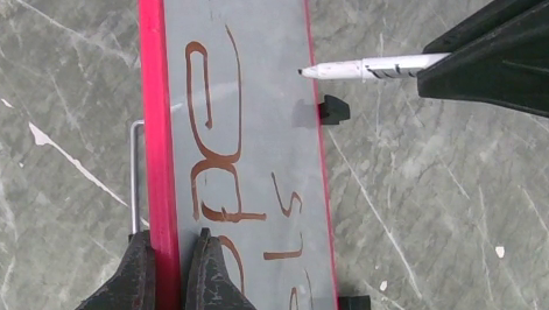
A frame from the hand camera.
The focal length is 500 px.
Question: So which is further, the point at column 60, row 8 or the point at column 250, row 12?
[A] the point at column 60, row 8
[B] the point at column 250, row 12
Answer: [A] the point at column 60, row 8

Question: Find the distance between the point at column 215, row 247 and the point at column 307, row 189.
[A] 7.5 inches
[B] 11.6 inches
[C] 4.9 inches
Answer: [A] 7.5 inches

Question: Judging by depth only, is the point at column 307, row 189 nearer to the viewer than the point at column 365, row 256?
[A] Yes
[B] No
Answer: [A] Yes

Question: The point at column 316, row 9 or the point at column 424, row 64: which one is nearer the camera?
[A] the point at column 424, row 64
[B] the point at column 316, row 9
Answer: [A] the point at column 424, row 64

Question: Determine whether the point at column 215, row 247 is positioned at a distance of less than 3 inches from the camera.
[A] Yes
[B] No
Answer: [B] No

